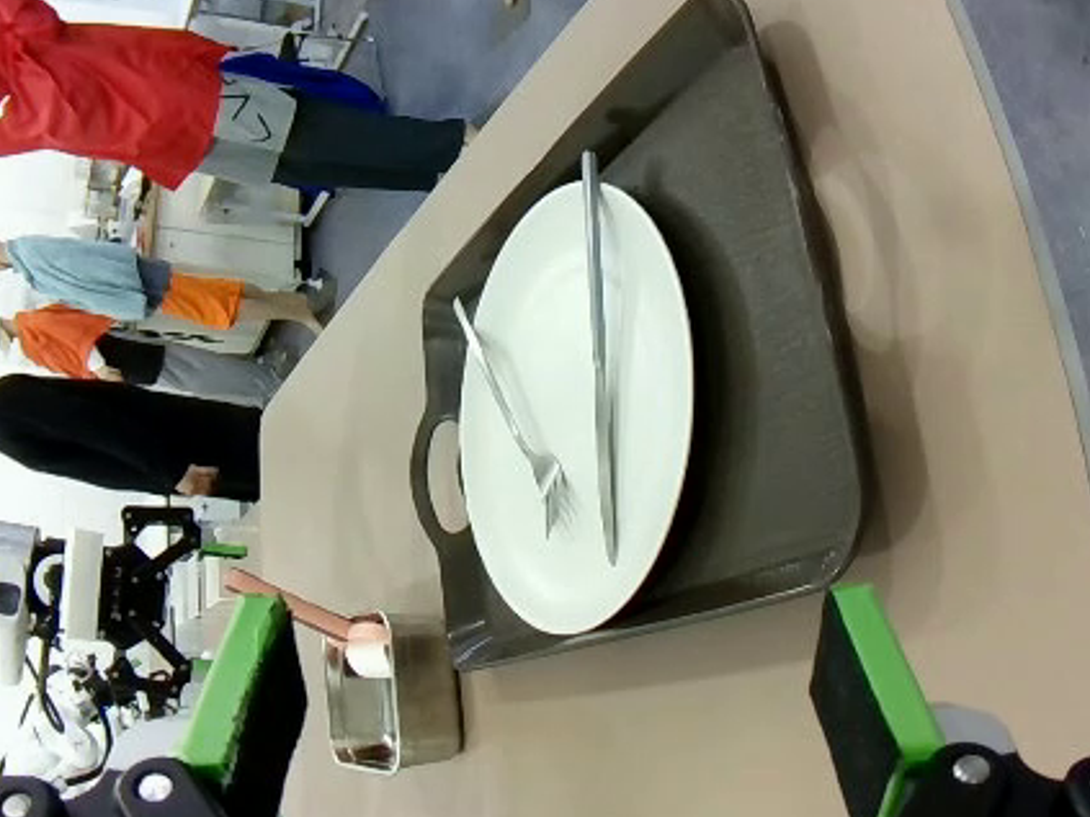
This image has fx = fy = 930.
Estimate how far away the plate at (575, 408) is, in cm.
52.7
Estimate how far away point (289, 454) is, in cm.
115.2
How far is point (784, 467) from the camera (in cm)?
39.8
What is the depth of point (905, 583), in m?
0.34
